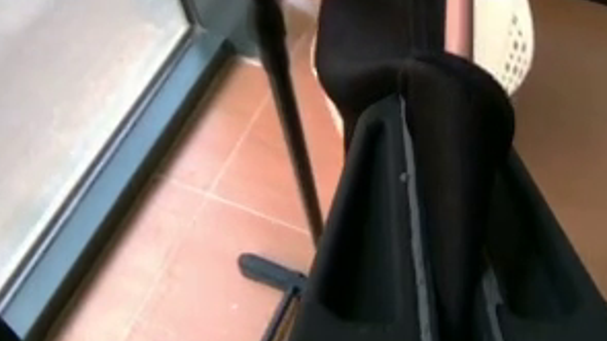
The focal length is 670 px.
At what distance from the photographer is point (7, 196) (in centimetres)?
129.9

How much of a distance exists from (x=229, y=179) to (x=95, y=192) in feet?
0.877

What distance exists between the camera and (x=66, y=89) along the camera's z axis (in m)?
1.331

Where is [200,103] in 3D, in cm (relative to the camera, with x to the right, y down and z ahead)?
(-23.0, -15.5, 154.8)

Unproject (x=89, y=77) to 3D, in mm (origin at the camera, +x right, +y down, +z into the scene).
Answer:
(-423, -189, 1372)

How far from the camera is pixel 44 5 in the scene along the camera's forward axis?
121.0cm

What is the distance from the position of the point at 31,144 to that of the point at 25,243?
19.9cm

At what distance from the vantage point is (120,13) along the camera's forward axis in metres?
1.379

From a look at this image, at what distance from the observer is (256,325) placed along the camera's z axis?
127.2cm

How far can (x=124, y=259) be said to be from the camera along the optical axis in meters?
1.375

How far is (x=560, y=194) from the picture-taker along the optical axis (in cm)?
133.0

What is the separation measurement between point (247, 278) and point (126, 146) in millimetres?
391

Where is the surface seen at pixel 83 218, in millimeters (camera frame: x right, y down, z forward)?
(-431, 94, 1370)

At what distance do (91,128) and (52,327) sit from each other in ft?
1.319

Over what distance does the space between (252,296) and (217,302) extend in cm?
6.8

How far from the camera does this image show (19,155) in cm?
129.2

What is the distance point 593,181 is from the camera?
52.58 inches

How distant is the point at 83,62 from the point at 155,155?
0.242 m
